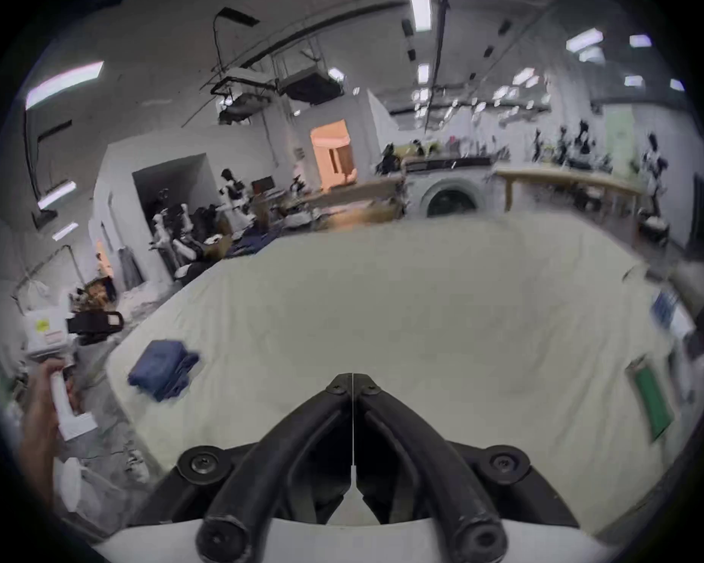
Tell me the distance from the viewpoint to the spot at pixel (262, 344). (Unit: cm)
Somewhere near 43cm.
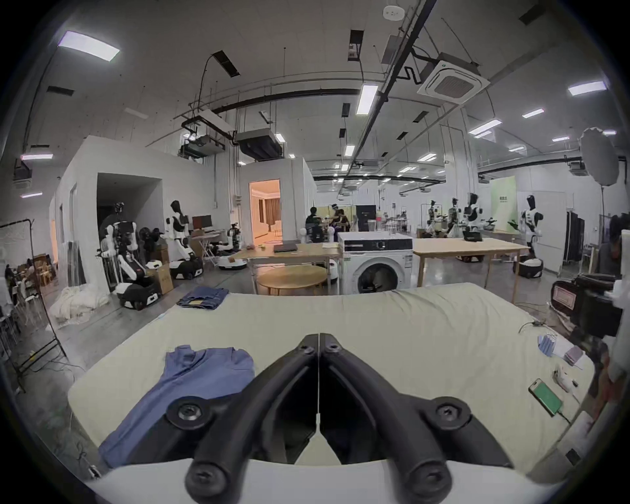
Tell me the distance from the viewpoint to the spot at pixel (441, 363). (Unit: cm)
Somewhere near 45cm.
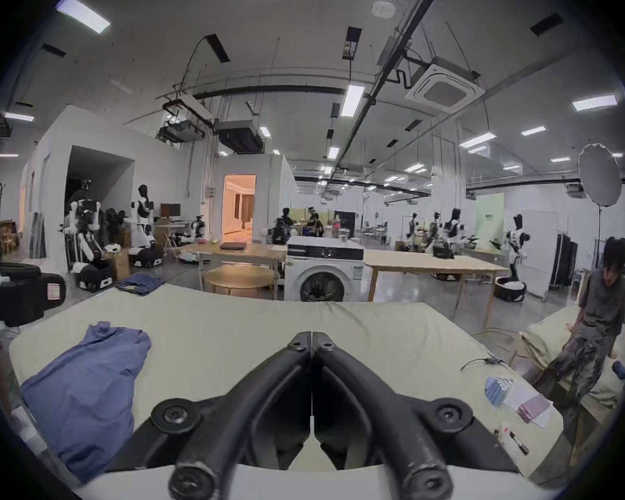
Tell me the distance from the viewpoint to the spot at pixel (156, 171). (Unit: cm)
Somewhere near 398cm.
